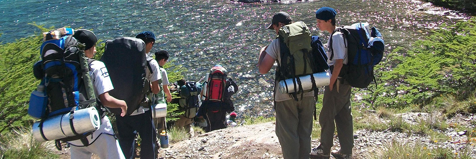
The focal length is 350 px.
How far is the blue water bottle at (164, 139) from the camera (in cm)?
476.2
